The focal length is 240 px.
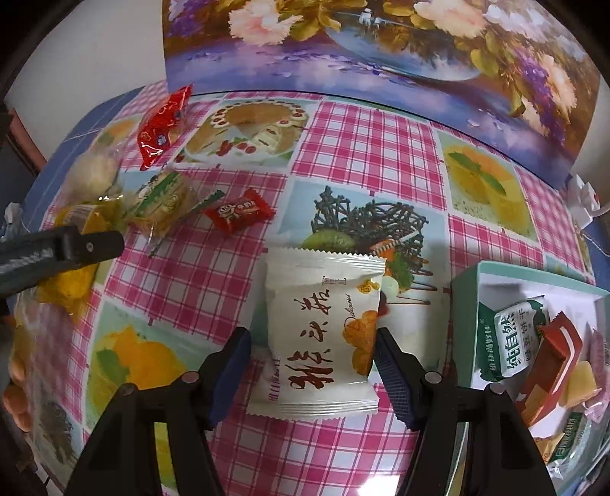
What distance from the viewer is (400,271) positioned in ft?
0.442

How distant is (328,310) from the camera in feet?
0.359

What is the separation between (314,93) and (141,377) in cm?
30.6

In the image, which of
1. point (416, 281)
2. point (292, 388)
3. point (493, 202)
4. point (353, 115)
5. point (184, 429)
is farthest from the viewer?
point (353, 115)

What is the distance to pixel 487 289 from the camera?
0.123 meters

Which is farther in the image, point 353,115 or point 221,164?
point 353,115

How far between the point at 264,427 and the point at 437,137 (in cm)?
28.0

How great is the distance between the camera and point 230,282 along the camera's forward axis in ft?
0.437

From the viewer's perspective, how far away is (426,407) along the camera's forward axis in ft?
0.200

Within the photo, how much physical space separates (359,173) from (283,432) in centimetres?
17.7

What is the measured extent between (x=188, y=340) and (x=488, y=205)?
0.823ft

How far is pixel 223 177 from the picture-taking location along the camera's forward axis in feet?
0.533

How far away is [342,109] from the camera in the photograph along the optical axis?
0.195 meters

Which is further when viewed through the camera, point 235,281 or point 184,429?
point 235,281

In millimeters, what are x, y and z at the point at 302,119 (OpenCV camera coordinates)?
(-6, -140, 189)

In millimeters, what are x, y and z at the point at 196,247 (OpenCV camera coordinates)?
(-74, -14, 142)

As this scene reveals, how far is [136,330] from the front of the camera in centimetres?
12.1

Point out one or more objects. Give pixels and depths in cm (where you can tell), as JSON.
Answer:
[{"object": "white snack packet", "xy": [320, 336], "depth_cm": 10.4}, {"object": "teal-rimmed box", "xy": [467, 305], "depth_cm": 10.4}, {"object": "flower painting", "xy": [381, 50]}]
